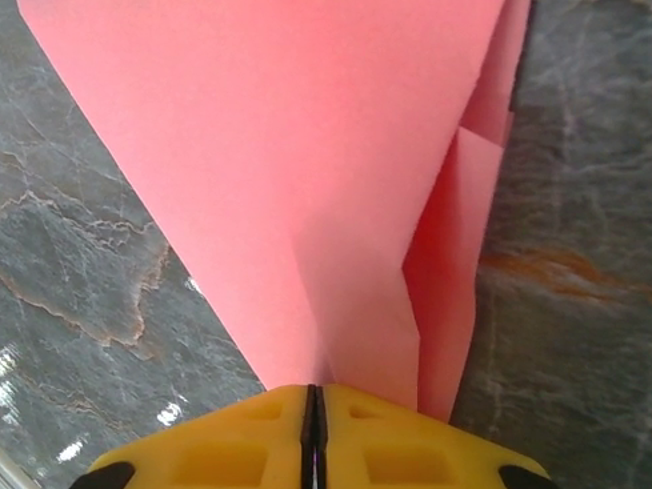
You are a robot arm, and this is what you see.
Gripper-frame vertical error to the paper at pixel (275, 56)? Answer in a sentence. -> I'd say 6 centimetres up.
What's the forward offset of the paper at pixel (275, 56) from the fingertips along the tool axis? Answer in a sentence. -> It's 1 centimetre.
